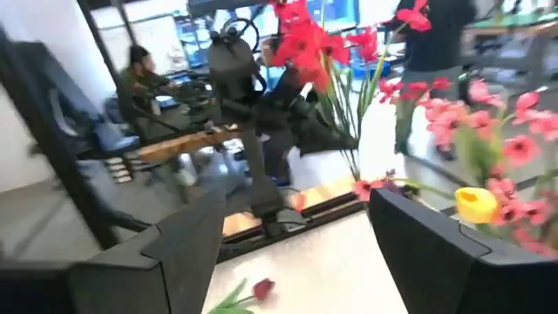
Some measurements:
**If someone slid the yellow bud flower over to the blossom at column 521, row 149, would it travel up or down in the frame?**
up

**Would you say my fingertips are to the right of the blossom? True or false?**
false

**In the camera image, which side of the yellow bud flower is the hand on: right or left?**
left

**After a forward step of 99 mm, would the gripper's fingertips sit beyond the blossom? True or false?**
false

**Picture the gripper moving 80 mm forward the way it points: would its fingertips end up past the yellow bud flower? True or false?**
false

